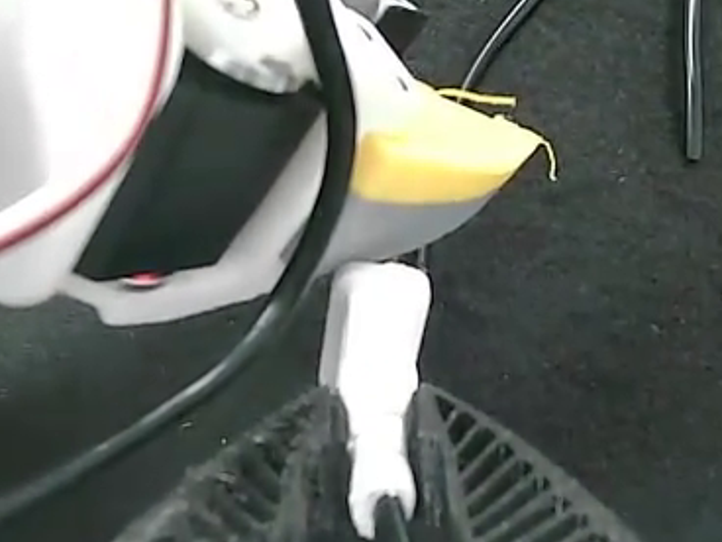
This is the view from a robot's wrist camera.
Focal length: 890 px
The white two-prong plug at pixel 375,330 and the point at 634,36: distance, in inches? around 6.8 inches
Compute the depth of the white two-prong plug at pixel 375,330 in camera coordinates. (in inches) around 5.4 inches
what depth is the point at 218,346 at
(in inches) around 9.0 inches
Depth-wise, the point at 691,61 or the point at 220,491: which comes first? the point at 220,491
